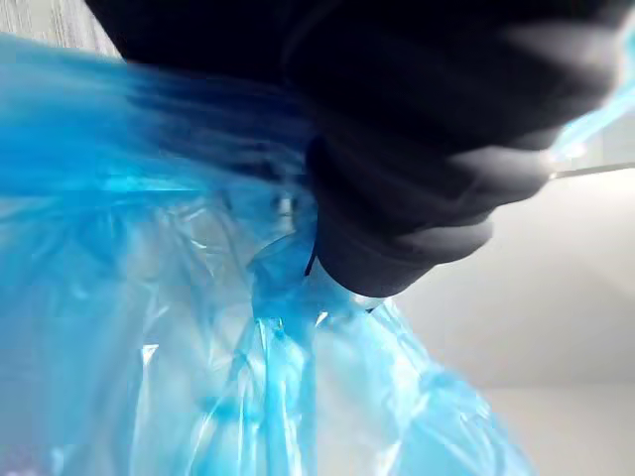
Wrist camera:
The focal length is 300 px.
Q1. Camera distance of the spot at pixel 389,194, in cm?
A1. 11.3 cm

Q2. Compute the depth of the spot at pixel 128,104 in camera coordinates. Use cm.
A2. 16.9 cm

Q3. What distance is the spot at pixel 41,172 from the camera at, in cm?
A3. 16.6 cm

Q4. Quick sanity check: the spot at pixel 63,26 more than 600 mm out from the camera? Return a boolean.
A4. true

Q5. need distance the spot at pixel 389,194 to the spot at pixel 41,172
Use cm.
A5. 19.1 cm

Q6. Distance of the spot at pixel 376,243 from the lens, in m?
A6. 0.106 m

